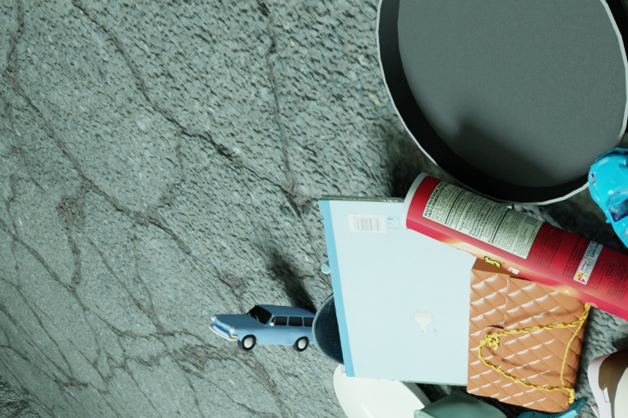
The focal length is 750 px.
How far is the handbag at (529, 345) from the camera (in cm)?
72.9
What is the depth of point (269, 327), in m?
0.954
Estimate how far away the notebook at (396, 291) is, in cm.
77.7
